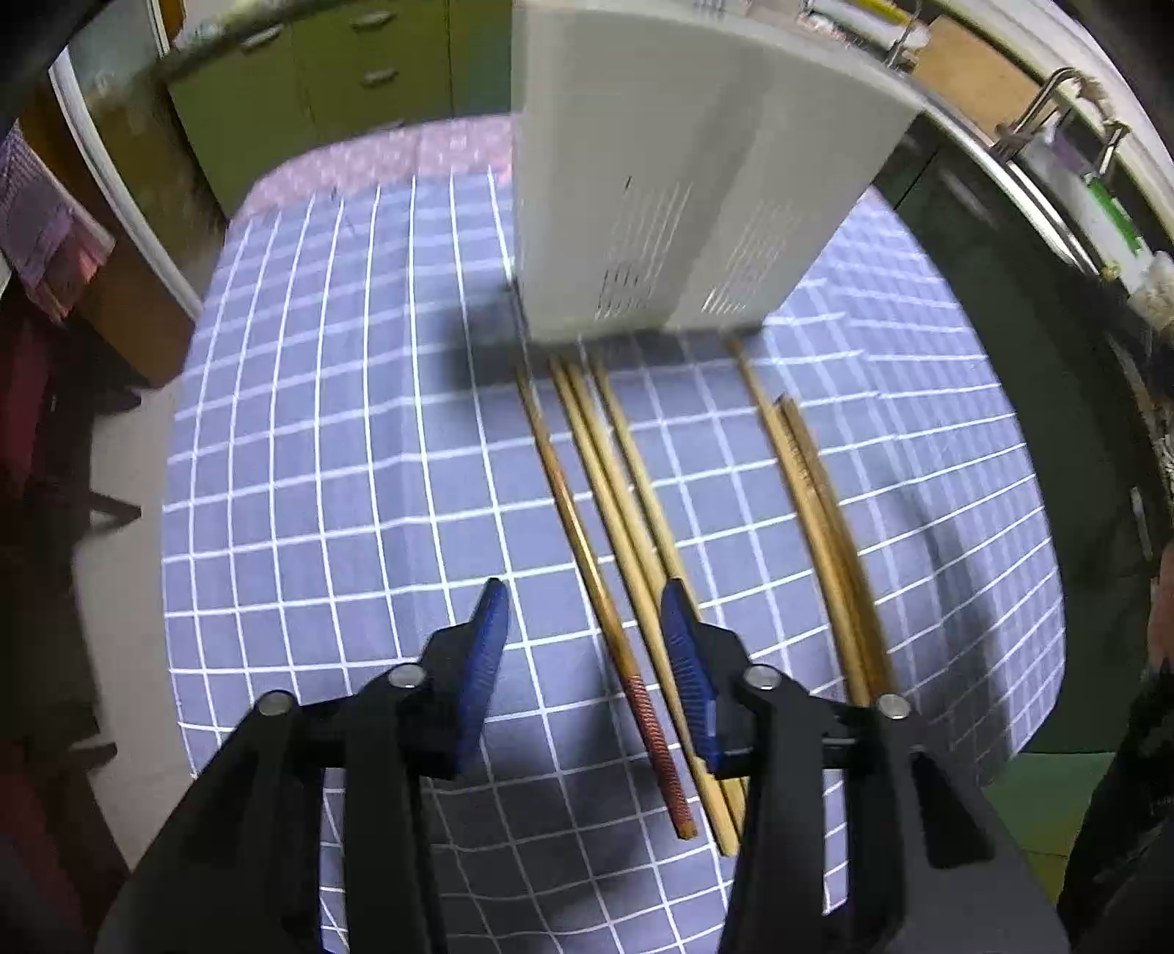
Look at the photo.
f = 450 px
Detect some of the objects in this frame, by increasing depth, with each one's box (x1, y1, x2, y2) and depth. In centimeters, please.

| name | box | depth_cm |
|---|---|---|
| wooden chopstick | [728, 339, 892, 705] | 17.8 |
| wooden chopstick | [776, 395, 896, 701] | 18.1 |
| wooden chopstick | [552, 361, 745, 855] | 18.1 |

